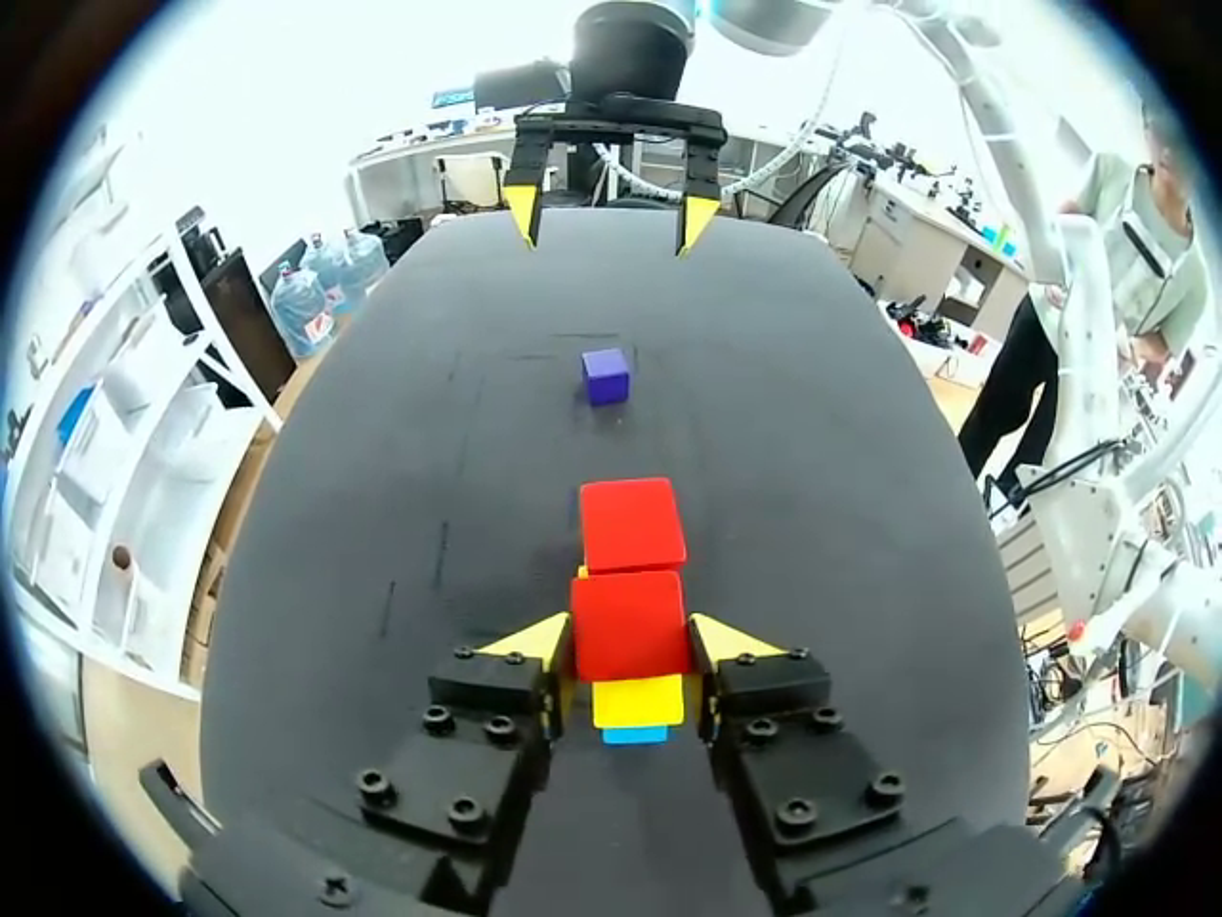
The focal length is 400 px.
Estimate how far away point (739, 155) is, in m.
1.931
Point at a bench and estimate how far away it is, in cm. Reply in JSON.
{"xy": [384, 497], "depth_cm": 25.4}
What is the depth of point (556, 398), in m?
0.314
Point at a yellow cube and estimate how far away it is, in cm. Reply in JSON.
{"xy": [634, 702], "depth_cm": 11.7}
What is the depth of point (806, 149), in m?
1.674
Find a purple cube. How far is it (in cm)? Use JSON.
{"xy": [606, 375], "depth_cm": 29.0}
